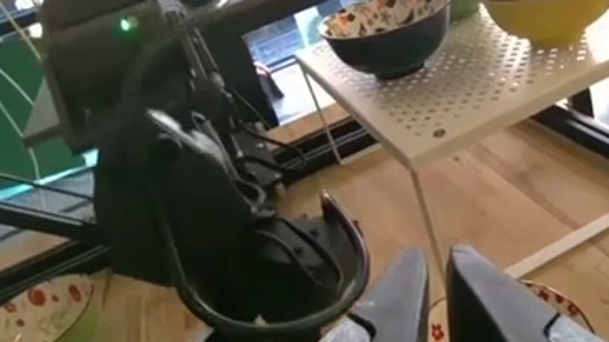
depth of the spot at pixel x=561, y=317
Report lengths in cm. about 6.9 cm
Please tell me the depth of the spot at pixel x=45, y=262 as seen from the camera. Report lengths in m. about 0.725 m
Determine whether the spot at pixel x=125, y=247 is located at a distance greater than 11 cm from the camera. yes
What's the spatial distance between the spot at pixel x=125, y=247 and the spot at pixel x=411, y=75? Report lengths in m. about 0.306 m
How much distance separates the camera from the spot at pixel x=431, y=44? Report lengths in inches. about 17.4 in
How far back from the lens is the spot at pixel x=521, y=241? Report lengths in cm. about 47.1 cm
